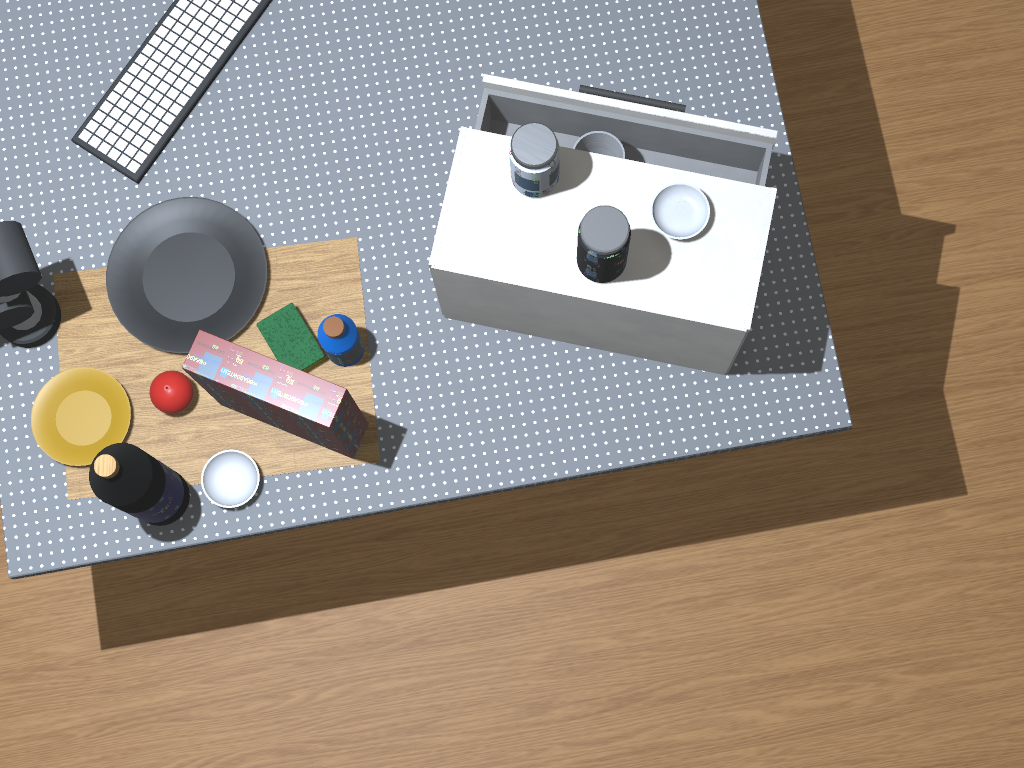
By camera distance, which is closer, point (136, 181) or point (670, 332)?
point (670, 332)

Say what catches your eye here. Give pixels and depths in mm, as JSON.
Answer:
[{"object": "keyboard", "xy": [165, 82], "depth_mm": 2567}, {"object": "bowl", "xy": [680, 210], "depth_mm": 2217}]

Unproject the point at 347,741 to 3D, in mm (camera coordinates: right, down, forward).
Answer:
(-305, 663, 2987)

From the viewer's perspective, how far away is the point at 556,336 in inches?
96.54

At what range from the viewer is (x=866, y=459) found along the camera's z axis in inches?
120.83

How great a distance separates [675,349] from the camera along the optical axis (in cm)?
237.0

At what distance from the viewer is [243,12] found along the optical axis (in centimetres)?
258.5

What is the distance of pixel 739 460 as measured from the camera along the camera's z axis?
3075mm

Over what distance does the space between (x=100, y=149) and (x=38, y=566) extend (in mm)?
659

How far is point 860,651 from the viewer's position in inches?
117.97

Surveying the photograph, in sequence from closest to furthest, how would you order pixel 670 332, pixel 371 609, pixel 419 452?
1. pixel 670 332
2. pixel 419 452
3. pixel 371 609

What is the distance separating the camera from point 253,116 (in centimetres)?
256.7

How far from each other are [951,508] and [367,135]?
1.33 meters

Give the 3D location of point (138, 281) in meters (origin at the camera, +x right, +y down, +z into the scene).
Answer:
(-0.581, -0.160, 2.508)

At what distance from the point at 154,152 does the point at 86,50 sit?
21.7cm

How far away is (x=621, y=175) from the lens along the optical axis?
2.23 metres

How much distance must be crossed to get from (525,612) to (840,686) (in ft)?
1.97

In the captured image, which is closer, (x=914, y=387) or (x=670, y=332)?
(x=670, y=332)
